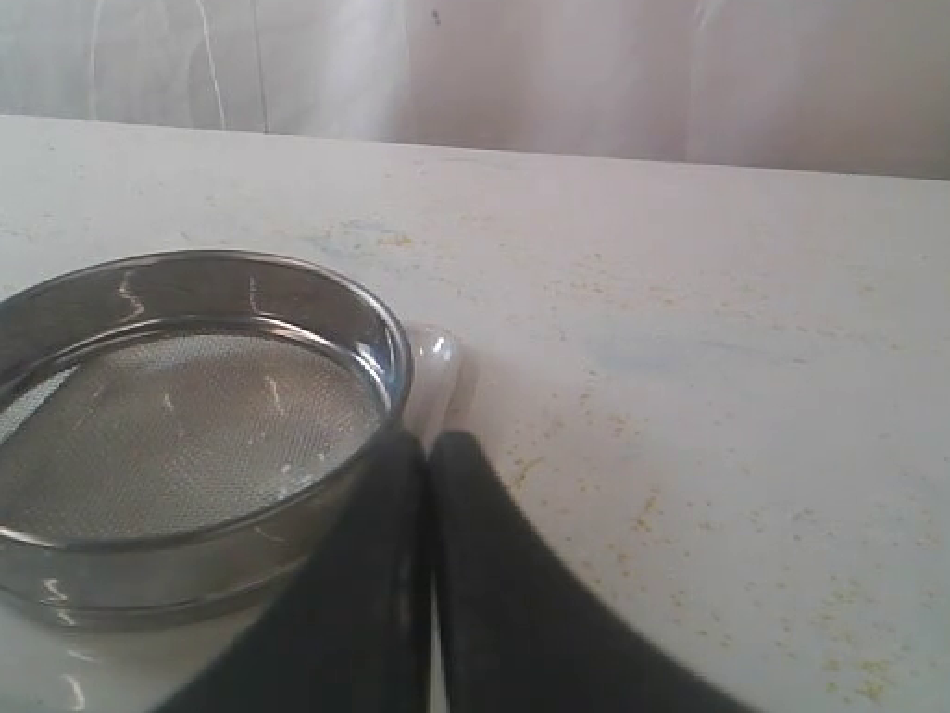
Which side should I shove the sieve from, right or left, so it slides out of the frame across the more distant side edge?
left
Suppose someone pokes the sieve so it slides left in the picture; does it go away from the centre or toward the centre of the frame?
away from the centre
